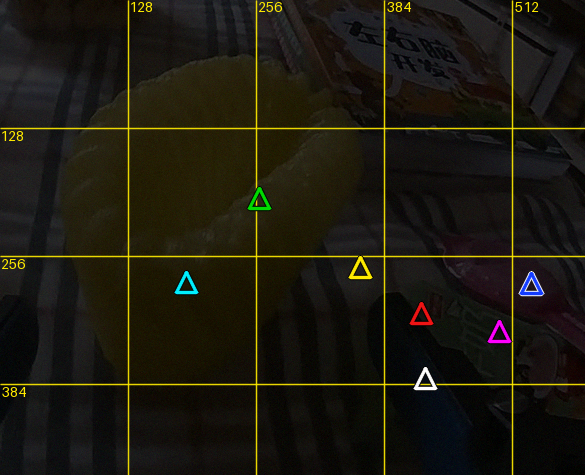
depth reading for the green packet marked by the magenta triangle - 15 cm
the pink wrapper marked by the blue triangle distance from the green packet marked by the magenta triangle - 3 cm
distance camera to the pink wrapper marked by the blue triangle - 18 cm
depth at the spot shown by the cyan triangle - 9 cm
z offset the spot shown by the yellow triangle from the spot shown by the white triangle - 10 cm
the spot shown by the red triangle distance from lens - 15 cm
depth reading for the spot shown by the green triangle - 10 cm
